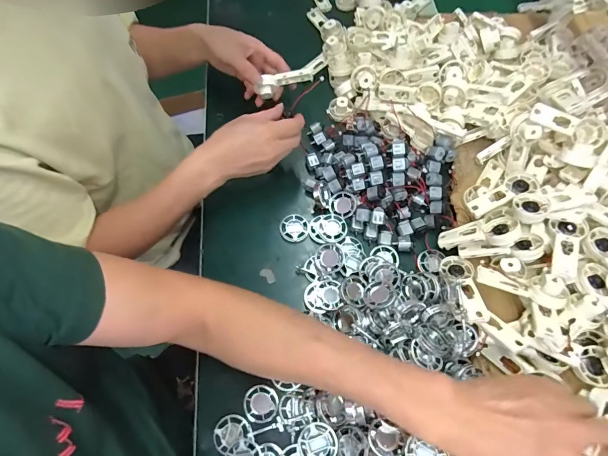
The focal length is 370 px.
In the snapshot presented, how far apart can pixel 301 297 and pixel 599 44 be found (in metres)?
0.626

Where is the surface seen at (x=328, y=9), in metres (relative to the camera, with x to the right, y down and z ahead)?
(0.048, -0.433, 0.732)

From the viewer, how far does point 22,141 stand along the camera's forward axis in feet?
1.157

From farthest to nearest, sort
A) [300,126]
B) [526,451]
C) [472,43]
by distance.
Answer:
[472,43] > [300,126] > [526,451]

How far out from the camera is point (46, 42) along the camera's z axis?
33.7 centimetres

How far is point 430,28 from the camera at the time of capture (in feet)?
1.992

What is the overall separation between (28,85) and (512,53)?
68.1 cm

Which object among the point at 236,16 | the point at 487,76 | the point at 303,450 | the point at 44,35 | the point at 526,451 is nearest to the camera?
the point at 526,451

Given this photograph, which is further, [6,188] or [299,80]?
[299,80]

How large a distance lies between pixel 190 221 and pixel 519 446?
1.884ft

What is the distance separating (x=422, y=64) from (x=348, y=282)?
38.3 cm

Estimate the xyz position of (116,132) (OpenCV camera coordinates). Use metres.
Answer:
(-0.237, -0.120, 0.459)

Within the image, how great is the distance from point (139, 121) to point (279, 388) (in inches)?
15.42

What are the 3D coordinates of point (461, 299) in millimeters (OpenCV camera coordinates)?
(178, 81, 423)

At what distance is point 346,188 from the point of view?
53.0 cm

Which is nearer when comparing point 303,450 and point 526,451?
point 526,451

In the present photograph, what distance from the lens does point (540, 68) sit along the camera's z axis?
1.789 feet

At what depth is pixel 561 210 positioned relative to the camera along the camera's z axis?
45.3 centimetres

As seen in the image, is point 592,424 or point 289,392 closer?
point 592,424

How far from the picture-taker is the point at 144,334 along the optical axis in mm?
325

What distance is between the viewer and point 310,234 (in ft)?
1.696

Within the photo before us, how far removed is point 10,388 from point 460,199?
525 millimetres

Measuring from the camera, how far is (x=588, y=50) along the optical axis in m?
0.621
